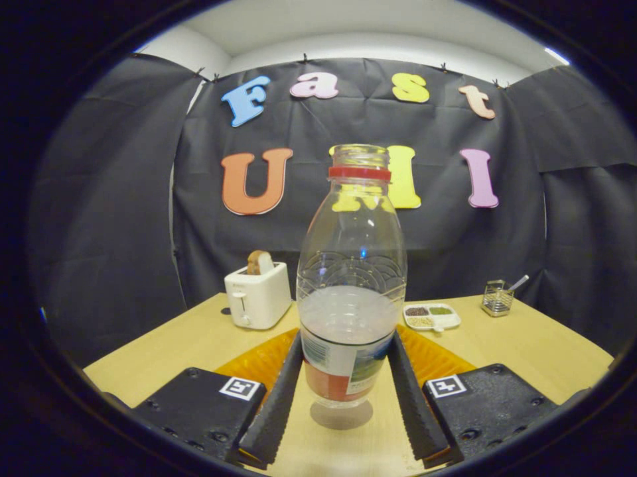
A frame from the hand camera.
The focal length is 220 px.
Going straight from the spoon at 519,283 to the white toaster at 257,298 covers 698 millimetres.
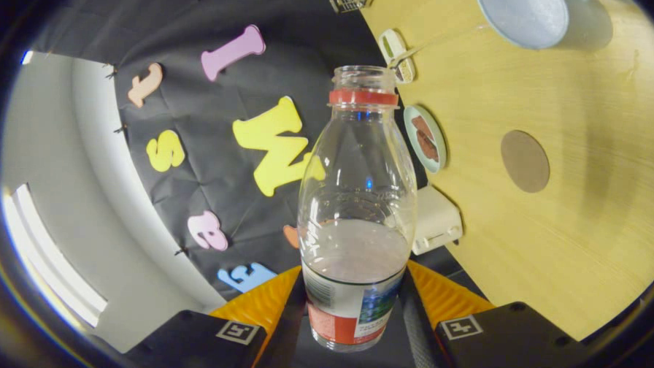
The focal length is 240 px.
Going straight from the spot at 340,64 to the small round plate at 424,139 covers 436 millimetres.
